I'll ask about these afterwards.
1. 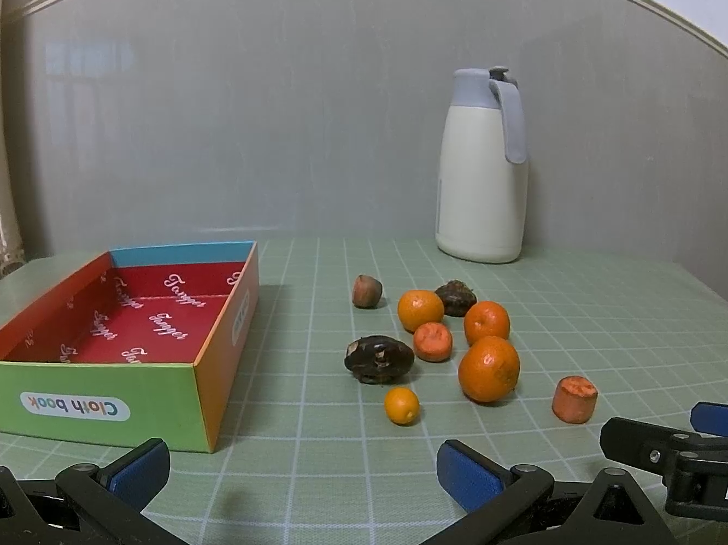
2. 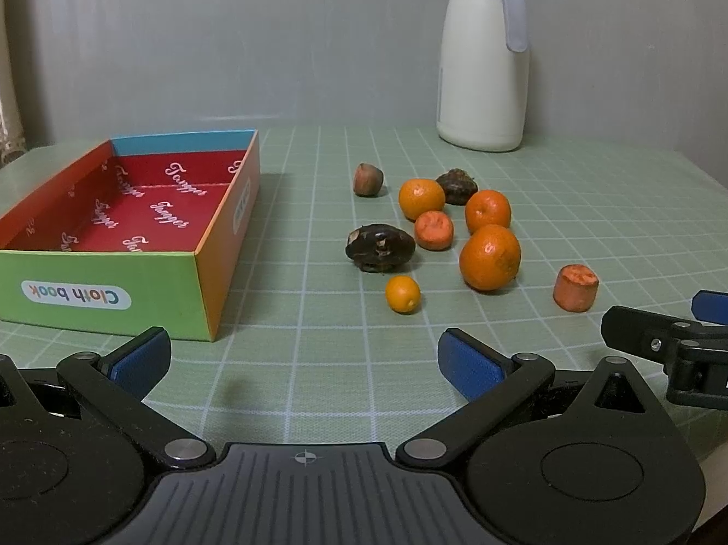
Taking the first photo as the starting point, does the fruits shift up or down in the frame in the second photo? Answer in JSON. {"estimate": "up"}
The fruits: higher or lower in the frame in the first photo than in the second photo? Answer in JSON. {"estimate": "lower"}
